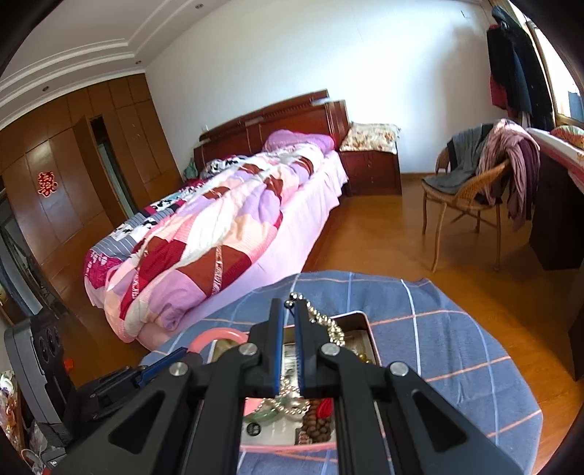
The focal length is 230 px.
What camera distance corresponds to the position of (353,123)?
6.059ft

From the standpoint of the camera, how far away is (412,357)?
0.683 ft

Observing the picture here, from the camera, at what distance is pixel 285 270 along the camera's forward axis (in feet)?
3.288

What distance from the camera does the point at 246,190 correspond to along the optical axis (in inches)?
37.80

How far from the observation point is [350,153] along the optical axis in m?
1.802

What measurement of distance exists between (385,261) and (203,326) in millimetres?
1158

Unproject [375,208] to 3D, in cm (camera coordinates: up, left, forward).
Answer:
(35.1, -76.5, 177.6)

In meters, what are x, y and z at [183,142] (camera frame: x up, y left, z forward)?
(1.629, 1.560, 2.871)

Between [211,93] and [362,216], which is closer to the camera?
[362,216]

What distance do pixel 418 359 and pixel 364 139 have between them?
192.1cm

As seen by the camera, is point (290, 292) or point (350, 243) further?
point (350, 243)

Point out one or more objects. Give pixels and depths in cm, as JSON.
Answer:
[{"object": "blue checked cloth", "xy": [438, 329], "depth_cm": 21.7}, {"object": "bed", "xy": [219, 234], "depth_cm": 83.4}]

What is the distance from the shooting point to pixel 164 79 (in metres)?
2.270

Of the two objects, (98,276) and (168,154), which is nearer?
(98,276)

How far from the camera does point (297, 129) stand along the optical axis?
6.553 feet

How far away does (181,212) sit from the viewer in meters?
1.035

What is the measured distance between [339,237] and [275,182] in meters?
0.712

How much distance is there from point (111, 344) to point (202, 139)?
2623 mm
